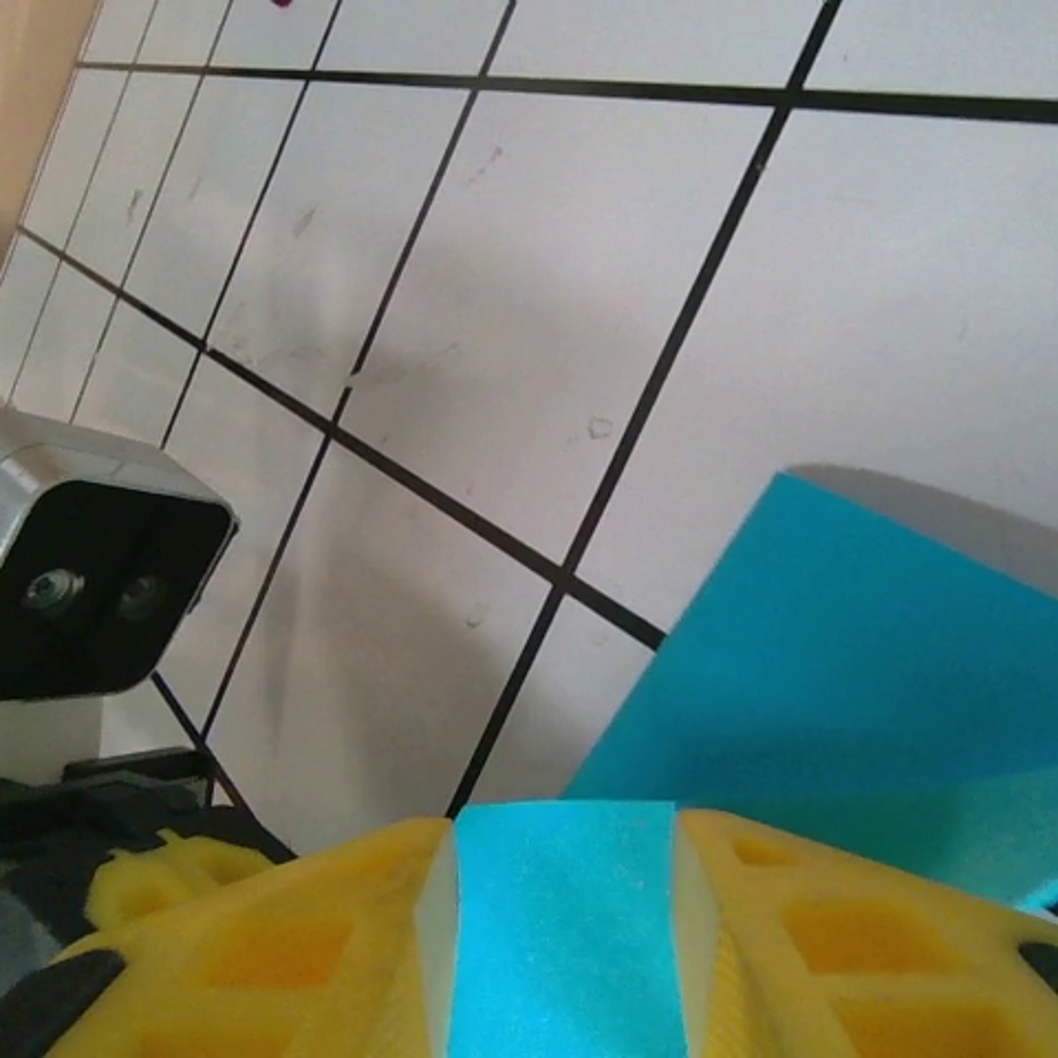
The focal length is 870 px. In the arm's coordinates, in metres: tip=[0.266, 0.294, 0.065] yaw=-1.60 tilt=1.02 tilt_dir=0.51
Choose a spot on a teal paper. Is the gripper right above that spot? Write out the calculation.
Teal paper: at (867, 693)
Spot straight below the gripper: (793, 855)
Error right in the image ≈ 0.018 m
Error up in the image ≈ 0.022 m
Image right, in the arm's axes = (cos(yaw), sin(yaw)) = (cos(-1.60), sin(-1.60)) = (-0.029, -1.000)
Image up, in the arm's axes = (-sin(yaw), cos(yaw)) = (1.000, -0.029)
Move = error right × image right + error up × image up = 0.018 × (-0.029, -1.000) + 0.022 × (1.000, -0.029) = (0.021, -0.019) m
Goal = tip + move = (0.266, 0.294) + (0.021, -0.019) = (0.287, 0.275) m
Distance to move = √(0.021² + (-0.019)²) = 0.028 m
Lined up (within 0.02 m)? 0.028 ≥ 0.02, so no
